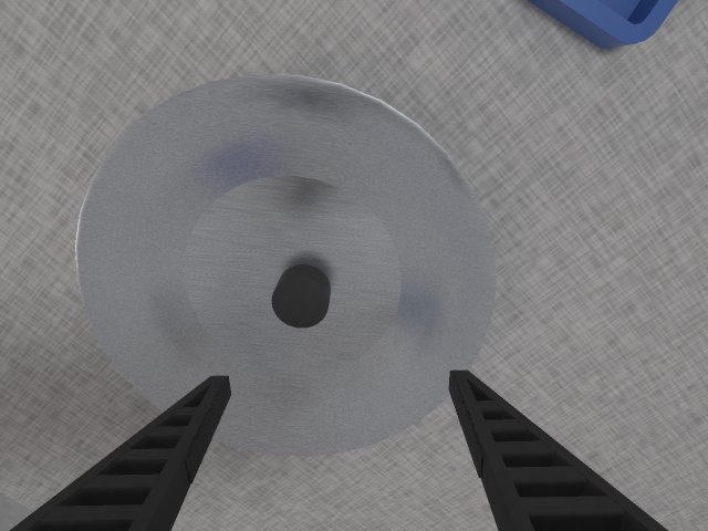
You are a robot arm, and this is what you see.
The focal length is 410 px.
- line length the cap at pixel <301, 297> to the plate at pixel <262, 212>: 4.6 cm
- camera-nearest of the cap at pixel <301, 297> and the point at <364, 366>: The cap at pixel <301, 297>
- the plate at pixel <262, 212> range from camera: 20.5 cm
- the point at <699, 356> camera range: 23.8 cm
- measured depth of the point at <472, 297>: 20.4 cm
